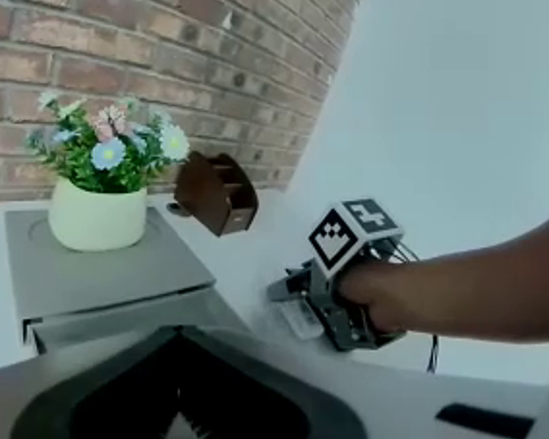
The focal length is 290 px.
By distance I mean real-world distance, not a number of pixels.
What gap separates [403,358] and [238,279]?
1.080 feet

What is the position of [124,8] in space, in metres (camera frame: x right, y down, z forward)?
(-0.210, -0.330, 0.340)

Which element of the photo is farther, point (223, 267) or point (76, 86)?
point (223, 267)

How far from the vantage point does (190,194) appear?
1.964 ft

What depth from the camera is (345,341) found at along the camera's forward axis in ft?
1.158

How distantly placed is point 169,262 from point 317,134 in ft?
2.616

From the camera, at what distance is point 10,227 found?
25.6 centimetres

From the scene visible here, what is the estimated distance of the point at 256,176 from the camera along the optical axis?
893 mm

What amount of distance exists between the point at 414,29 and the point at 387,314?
2.861 ft

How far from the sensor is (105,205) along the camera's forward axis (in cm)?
28.7

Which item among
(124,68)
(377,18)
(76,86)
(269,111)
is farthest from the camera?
(377,18)

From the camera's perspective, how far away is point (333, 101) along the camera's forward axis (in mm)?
974

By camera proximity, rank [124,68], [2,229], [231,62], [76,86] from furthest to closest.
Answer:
[231,62], [124,68], [76,86], [2,229]

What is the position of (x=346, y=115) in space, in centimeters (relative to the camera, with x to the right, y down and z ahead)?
(24.9, -33.4, 95.8)

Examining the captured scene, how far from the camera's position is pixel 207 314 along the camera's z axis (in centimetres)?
35.8

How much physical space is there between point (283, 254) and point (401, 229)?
1.071ft

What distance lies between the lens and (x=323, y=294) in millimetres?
345

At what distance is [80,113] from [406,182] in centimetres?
88.0

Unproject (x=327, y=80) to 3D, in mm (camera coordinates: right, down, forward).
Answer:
(193, -447, 929)

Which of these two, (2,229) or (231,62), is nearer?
(2,229)

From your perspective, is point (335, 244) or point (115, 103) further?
point (115, 103)

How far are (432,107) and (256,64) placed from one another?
0.531 meters

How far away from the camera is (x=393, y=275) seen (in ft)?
1.012
